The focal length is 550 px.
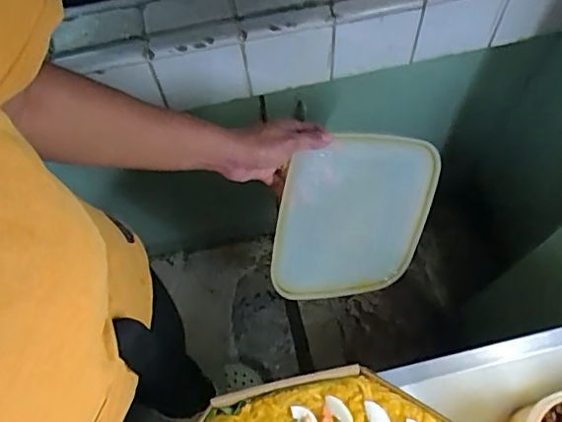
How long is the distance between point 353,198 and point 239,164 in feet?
0.570

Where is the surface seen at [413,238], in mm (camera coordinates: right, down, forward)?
(177, 36, 736)

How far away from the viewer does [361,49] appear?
2.364ft

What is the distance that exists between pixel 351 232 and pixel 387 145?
0.118 meters

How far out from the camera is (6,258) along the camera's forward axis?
26.7 cm

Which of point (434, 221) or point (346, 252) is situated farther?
point (434, 221)

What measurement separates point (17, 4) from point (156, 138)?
0.713 feet

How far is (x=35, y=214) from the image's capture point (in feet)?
0.920

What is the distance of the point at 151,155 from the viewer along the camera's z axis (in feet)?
1.726

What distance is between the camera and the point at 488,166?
119.8cm

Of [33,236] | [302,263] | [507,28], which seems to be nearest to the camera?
[33,236]

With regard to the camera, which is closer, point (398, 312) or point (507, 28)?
point (507, 28)

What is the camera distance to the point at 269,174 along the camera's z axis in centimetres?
63.1

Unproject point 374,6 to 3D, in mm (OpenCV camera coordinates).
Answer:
(112, -246, 662)

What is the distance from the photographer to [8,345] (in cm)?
27.0

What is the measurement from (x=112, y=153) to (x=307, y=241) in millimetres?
262

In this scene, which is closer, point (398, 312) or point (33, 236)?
point (33, 236)

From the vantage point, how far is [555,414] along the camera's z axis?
0.539m

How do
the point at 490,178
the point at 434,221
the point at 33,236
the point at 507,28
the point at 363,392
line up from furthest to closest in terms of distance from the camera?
the point at 434,221
the point at 490,178
the point at 507,28
the point at 363,392
the point at 33,236

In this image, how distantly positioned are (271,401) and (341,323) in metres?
0.832

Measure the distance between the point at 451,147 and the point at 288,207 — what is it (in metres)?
0.704

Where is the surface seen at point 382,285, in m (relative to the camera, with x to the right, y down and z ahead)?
(0.139, 0.103, 0.758)

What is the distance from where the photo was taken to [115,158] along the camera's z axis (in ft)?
1.698
